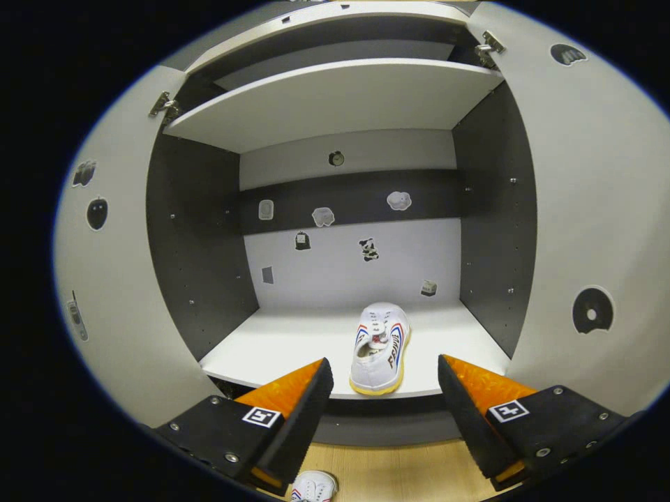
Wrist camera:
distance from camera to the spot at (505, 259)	0.23 m
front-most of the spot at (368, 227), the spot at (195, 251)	The spot at (195, 251)
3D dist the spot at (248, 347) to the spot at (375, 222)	0.38 m
